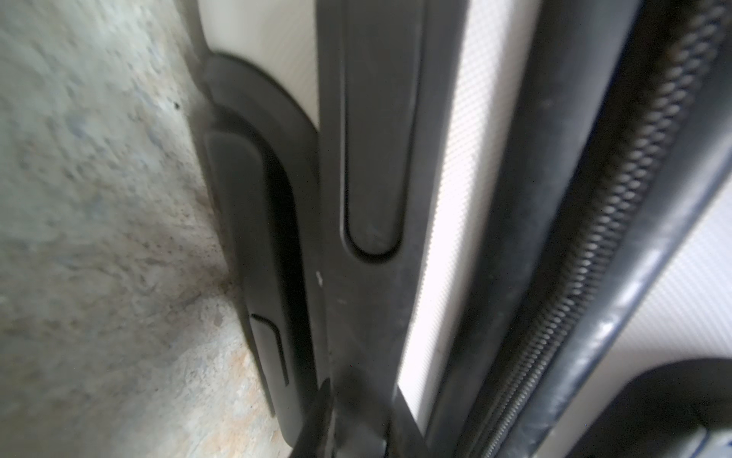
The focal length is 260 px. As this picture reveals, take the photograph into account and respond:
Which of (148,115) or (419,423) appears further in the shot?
(419,423)

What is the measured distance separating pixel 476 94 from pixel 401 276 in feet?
0.13

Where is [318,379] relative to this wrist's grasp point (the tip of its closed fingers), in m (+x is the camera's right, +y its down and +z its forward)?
(-0.015, 0.006, 0.020)

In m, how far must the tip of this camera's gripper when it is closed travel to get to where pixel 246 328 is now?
0.06

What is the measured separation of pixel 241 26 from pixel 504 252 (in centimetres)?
8.8

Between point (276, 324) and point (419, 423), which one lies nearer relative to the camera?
point (276, 324)

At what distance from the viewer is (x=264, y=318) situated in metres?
0.10

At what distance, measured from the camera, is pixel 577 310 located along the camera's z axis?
6.8cm

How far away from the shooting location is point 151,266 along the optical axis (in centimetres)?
7.1

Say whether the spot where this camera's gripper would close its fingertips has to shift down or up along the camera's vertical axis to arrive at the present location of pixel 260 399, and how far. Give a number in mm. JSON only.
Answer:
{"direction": "down", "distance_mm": 28}

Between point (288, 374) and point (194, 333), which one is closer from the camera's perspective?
point (194, 333)

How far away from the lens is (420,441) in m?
0.06

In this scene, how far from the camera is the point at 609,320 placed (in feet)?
0.22

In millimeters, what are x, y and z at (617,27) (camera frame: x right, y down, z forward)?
(48, -37, 47)

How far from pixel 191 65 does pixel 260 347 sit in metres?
0.10

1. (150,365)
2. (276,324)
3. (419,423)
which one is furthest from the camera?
(419,423)

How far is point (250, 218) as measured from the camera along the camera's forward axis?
0.281ft

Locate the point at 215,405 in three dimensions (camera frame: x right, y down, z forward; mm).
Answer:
(-57, 62, 105)

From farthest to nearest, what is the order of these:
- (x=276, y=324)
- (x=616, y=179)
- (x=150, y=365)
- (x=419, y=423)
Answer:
(x=419, y=423) > (x=276, y=324) > (x=150, y=365) > (x=616, y=179)

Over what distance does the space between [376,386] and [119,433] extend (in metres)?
0.07

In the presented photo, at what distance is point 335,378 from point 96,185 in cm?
7.2

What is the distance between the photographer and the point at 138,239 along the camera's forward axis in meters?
0.07

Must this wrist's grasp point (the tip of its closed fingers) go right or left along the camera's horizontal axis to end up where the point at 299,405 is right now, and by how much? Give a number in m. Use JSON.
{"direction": "left", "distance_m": 0.026}

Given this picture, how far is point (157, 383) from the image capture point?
3.05 inches

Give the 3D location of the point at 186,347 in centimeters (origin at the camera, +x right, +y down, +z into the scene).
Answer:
(-5.6, 3.3, 8.6)

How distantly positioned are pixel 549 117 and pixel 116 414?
12.4cm

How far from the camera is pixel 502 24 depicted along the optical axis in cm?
5.0
